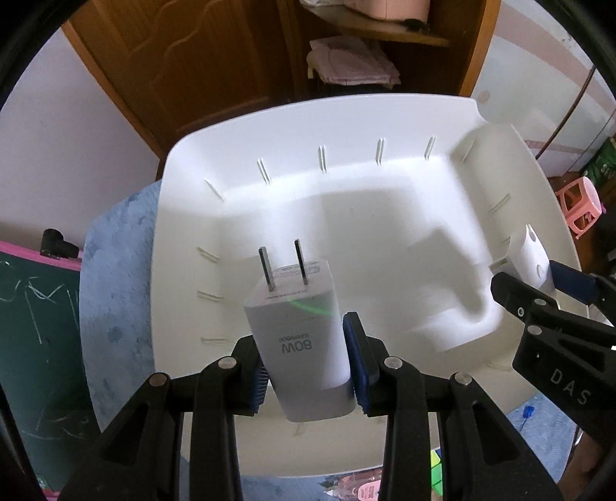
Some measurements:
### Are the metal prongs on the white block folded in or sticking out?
Sticking out

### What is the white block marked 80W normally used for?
It is used to charge electronic devices from a wall socket.

### Estimate how far from the lens the spot near column 115, row 269 is. Use cm. Number only.
22.6

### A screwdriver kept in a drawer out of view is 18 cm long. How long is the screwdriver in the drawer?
The screwdriver is 18 cm long.

### the depth at the big white tray near column 385, row 127 (cm)? Number only.
18.2

### Checking: how far is the white charger near column 298, row 339 from my camera right now (cm)? Number only.
7.1

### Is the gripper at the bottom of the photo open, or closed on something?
The gripper is closed on a white block.

